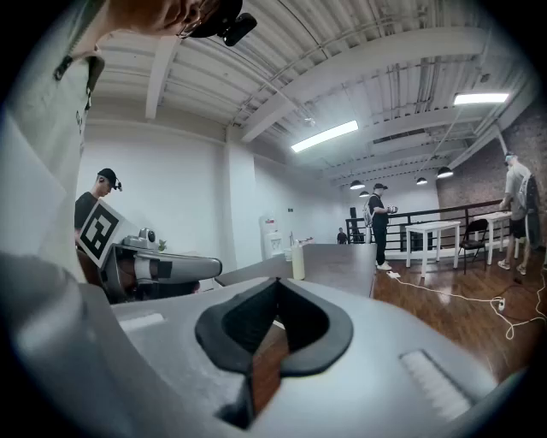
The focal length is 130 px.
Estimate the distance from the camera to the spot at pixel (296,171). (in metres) 3.65
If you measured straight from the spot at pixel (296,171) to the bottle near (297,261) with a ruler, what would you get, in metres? 3.43
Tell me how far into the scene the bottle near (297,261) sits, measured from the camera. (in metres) 0.62
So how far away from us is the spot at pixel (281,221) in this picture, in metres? 3.07
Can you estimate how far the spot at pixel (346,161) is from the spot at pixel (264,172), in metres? 3.09
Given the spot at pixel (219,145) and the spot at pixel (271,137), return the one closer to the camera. spot at pixel (219,145)
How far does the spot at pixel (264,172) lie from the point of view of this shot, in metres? 2.79
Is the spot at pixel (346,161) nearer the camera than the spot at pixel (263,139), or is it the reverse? spot at pixel (263,139)
